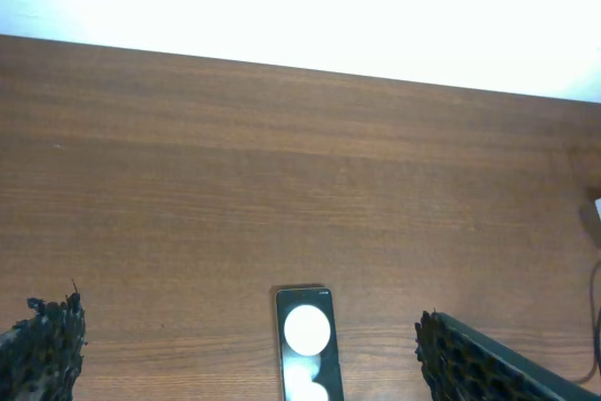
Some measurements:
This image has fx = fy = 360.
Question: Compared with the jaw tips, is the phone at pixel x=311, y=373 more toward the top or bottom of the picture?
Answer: bottom

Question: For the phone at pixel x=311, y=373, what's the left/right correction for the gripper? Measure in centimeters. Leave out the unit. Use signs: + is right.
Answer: +6.0

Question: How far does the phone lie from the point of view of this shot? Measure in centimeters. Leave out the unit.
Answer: 41.5

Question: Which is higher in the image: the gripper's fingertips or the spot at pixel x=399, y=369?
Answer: the gripper's fingertips

